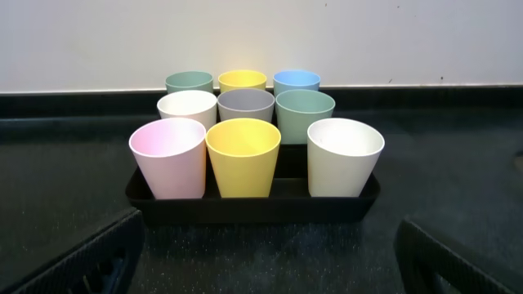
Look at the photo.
Q1. Assess: is the pink cup too wide for a finger spread of 20 cm? True or false?
A1. False

Q2. Reply with right or left: which side of the black tray located at x=289, y=207 is the pink cup on in the image?
A2. Left

Q3. With the pink cup as the fixed target, is the black tray located at x=289, y=207 moved down or up in the image?
A3. Up

